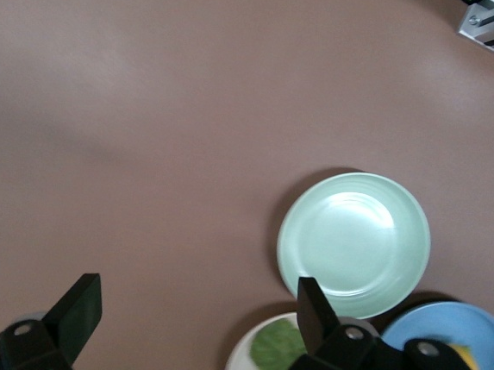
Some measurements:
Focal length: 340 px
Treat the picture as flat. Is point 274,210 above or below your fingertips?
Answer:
Above.
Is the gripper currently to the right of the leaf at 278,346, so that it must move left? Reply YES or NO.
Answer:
NO
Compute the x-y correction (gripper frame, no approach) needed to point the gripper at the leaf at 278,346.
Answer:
Right: 8.8 centimeters, then down: 20.3 centimeters.
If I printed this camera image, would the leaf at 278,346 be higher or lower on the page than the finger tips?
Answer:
Lower.
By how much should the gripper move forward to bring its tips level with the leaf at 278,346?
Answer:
Approximately 26.6 centimeters.
